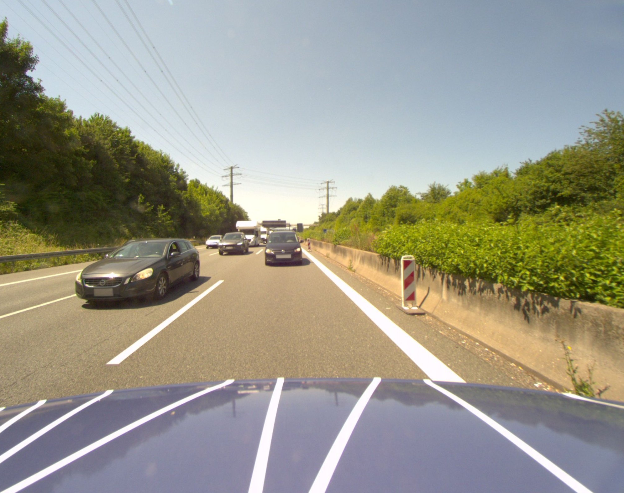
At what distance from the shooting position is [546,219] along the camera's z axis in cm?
3130

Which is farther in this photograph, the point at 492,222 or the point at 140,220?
the point at 492,222

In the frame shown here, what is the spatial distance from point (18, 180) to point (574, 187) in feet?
162

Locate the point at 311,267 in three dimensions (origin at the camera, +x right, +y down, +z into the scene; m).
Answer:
(-0.16, 0.96, 13.50)

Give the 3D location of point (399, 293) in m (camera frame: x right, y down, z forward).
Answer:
(1.90, 1.05, 6.71)

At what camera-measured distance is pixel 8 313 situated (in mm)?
5723

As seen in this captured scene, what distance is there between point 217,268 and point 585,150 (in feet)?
118

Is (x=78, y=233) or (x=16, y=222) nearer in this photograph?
(x=16, y=222)

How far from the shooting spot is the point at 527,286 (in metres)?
3.28

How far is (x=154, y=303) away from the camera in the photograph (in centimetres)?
626

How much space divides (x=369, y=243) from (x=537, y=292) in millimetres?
7252

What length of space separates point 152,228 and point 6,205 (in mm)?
19149

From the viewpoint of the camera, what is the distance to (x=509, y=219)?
37.0 m

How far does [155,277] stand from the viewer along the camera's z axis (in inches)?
243

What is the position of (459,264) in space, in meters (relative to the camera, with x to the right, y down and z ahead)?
(2.13, 0.26, 4.49)

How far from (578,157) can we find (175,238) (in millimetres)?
45976

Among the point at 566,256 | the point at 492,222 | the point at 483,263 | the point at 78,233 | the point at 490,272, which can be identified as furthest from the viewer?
the point at 492,222

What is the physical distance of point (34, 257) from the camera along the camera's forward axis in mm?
13161

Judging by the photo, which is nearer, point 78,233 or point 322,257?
point 322,257

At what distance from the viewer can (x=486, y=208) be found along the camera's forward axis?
37.6 m

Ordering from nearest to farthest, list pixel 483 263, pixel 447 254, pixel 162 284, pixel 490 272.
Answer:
1. pixel 490 272
2. pixel 483 263
3. pixel 447 254
4. pixel 162 284

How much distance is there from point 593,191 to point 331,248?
97.2ft

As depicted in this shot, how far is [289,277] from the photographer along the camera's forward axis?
10592 millimetres
